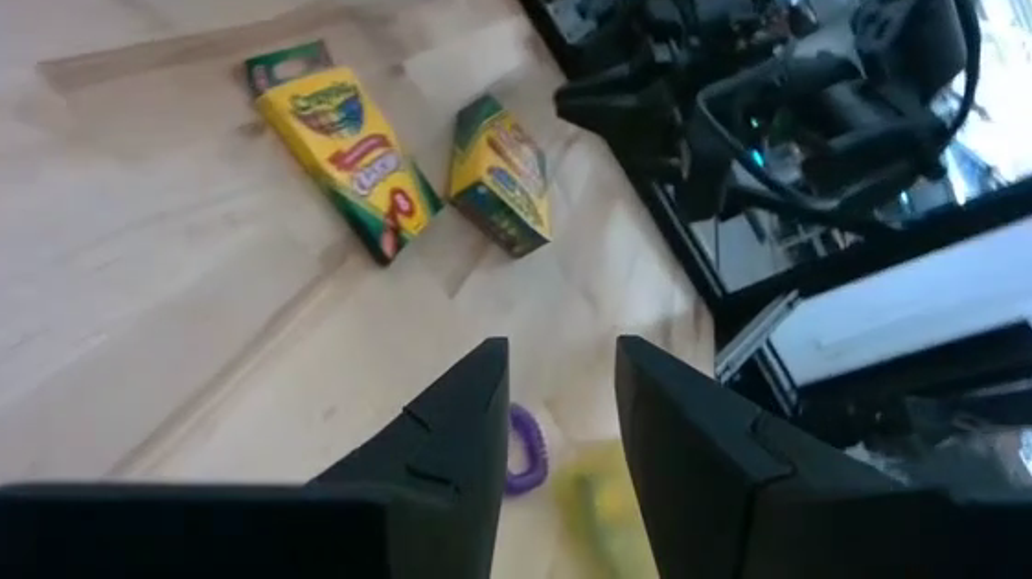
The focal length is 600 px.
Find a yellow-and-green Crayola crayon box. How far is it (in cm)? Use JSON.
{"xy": [497, 166], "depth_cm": 39.0}
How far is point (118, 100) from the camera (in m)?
0.217
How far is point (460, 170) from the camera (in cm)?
38.2
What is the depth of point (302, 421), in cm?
22.6
